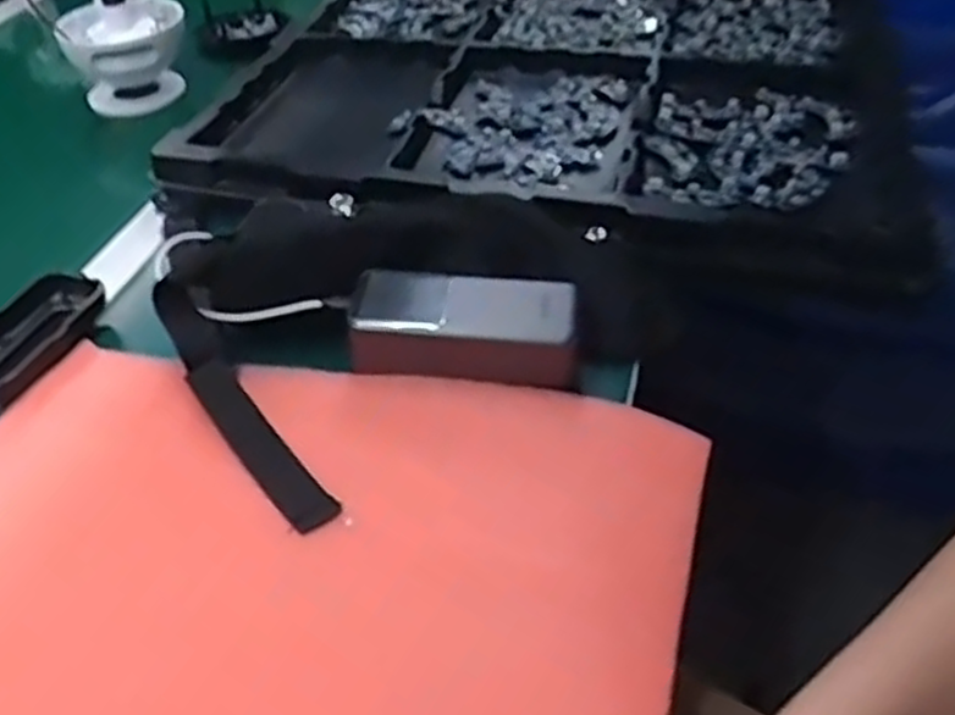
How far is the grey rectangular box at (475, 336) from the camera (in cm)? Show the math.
Endpoints: (348, 319), (576, 336)
True size ~ 13.3 cm
Size in the image = sqrt((576 - 348)**2 + (336 - 319)**2) = 229 px
Focal length ~ 910 px
Depth = focal length * true size / size in the image = 910 * 13.3 / 229 = 52.9 cm
